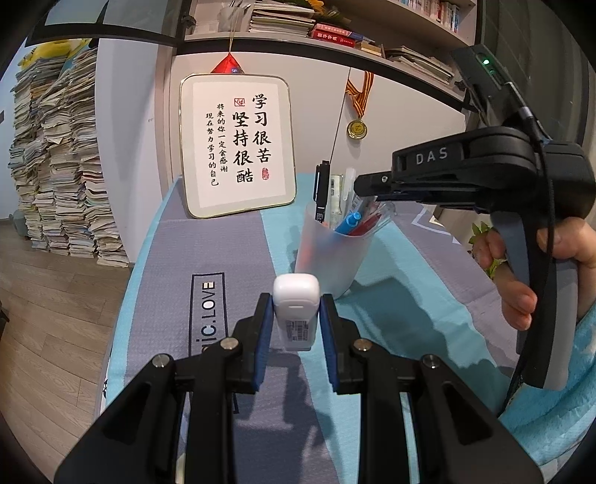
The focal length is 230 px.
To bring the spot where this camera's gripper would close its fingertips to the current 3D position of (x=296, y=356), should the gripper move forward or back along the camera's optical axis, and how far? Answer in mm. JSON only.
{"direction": "forward", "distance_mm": 62}

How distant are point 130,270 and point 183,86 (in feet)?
2.94

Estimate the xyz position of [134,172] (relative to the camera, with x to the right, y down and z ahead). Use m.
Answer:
(-0.507, -0.219, 0.546)

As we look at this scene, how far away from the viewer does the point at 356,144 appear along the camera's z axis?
674mm

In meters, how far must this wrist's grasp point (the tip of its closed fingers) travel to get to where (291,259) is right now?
0.17

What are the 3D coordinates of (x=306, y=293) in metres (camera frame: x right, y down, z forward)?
(0.004, 0.026, 0.113)

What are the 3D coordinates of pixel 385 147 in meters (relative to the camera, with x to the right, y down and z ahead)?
(0.293, -0.325, 0.688)

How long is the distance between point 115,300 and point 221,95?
88.8 cm

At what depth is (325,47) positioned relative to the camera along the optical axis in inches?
18.83

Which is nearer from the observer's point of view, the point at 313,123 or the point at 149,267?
the point at 149,267

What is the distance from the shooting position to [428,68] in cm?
59.4

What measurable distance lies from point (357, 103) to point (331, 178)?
501 mm

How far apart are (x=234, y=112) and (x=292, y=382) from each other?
0.37 m

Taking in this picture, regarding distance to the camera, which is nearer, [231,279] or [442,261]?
[231,279]

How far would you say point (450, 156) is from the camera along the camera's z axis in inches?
3.42

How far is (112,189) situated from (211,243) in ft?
1.96

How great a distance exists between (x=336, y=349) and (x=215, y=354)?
0.04m

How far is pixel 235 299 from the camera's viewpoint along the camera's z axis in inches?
9.20

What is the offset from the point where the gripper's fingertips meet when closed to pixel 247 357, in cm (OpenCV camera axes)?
(-1.8, 0.5, -6.0)

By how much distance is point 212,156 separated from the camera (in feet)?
1.04

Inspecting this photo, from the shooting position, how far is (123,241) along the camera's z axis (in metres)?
0.69

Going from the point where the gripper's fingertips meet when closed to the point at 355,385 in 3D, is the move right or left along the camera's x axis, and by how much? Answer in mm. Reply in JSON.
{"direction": "right", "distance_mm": 19}

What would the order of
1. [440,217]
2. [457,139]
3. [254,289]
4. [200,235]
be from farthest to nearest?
[440,217] → [200,235] → [254,289] → [457,139]

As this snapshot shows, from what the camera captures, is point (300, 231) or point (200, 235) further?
point (300, 231)

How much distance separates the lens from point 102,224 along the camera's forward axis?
2.311 ft

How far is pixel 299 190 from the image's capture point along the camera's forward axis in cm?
46.0

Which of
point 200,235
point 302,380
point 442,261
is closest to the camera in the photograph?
point 302,380
